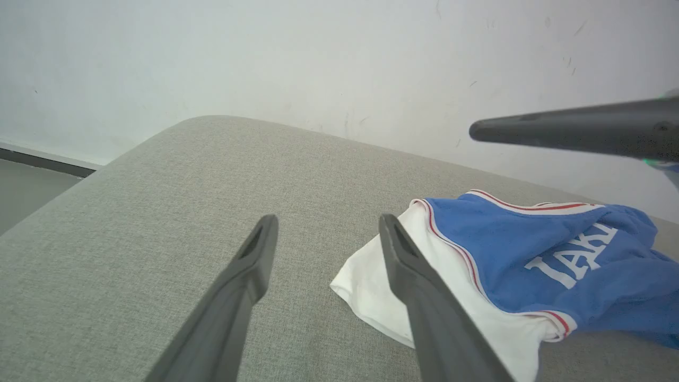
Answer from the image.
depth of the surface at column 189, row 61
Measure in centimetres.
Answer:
57.3
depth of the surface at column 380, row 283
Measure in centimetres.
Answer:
20.4
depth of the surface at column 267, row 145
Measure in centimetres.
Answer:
38.2
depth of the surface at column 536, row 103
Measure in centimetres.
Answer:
53.0
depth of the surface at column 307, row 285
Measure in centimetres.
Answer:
20.1
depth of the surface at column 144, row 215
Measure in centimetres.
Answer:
23.6
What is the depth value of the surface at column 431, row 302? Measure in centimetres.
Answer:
6.6
